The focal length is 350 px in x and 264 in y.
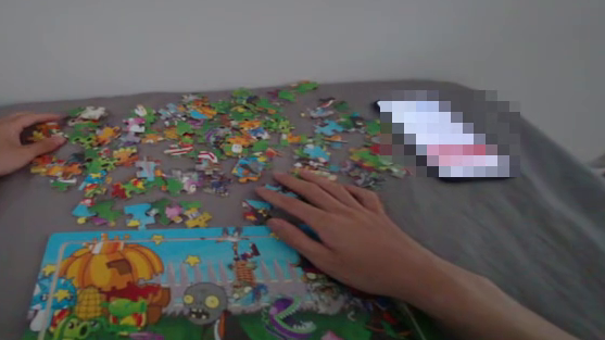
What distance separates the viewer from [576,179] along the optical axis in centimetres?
47.1

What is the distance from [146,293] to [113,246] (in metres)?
0.059

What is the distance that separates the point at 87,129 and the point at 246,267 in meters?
0.268

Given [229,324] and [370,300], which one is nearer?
[229,324]

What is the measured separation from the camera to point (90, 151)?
34.2 centimetres

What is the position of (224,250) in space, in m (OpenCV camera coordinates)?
(-0.067, 0.094, 0.314)

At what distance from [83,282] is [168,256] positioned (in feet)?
0.244

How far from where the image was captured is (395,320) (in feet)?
1.035

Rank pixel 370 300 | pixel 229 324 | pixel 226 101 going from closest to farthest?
1. pixel 229 324
2. pixel 370 300
3. pixel 226 101

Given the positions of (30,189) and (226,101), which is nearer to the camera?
(30,189)

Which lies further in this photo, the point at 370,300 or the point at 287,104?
the point at 287,104

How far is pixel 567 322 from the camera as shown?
35.9cm

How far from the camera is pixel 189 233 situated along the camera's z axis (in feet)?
1.034

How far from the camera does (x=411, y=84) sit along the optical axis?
21.63 inches

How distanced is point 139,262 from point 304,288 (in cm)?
13.5

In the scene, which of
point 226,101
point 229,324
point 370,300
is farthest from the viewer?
point 226,101

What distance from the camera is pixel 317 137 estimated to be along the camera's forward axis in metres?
0.445

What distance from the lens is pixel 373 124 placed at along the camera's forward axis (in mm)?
478

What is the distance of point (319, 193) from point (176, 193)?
13.5 cm

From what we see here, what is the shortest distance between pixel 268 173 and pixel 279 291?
14.9cm

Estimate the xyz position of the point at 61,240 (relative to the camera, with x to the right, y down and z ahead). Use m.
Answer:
(-0.207, 0.089, 0.270)

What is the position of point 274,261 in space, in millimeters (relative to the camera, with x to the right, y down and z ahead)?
(-26, 103, 322)

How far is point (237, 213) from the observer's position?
34.5 centimetres
